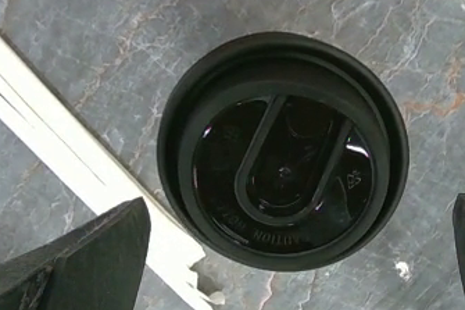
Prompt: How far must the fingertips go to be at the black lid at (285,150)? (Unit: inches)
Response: 1.4 inches.

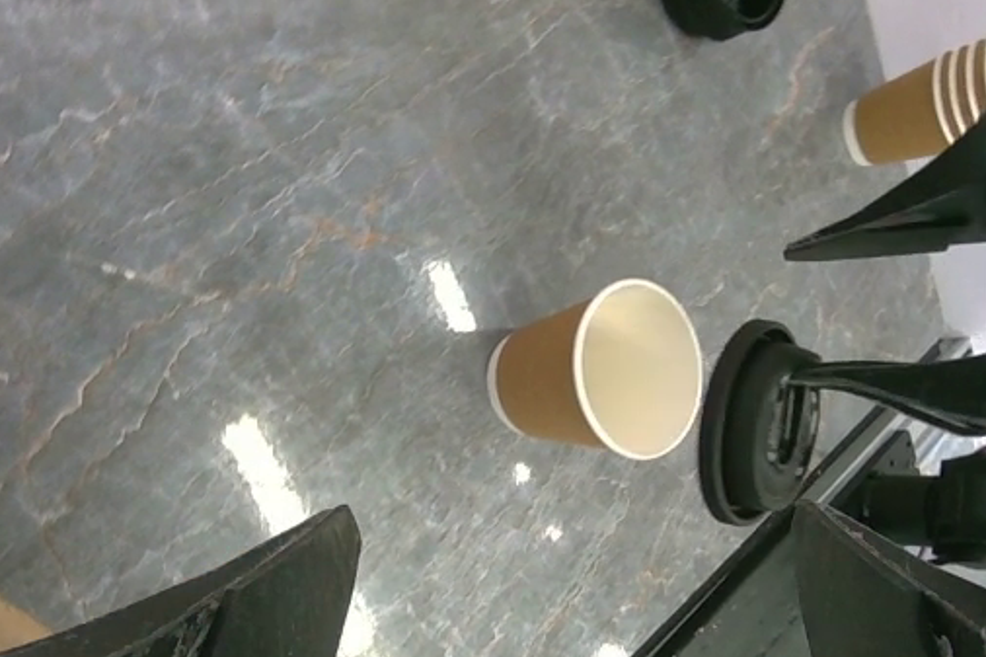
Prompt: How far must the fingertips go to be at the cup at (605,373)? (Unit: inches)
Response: 10.6 inches.

